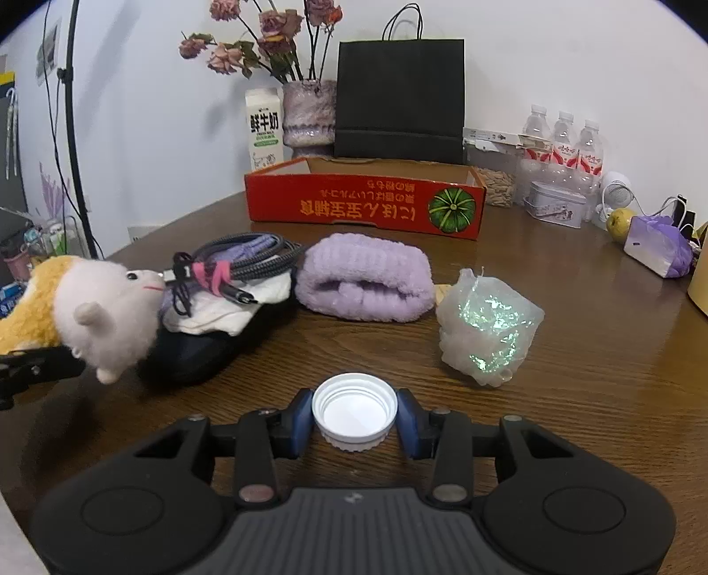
Which is closest to the camera between the purple pouch at column 352, row 276 and the black paper bag? purple pouch
What is the direct line distance between the black paper bag at column 399, row 90 and the purple pouch at column 352, row 276, in millimeters? 490
How long is the purple pouch at column 352, row 276 from one end to the other, in millimeters? 95
Measured side to side, is the purple pouch at column 352, row 276 larger than 100 mm? No.
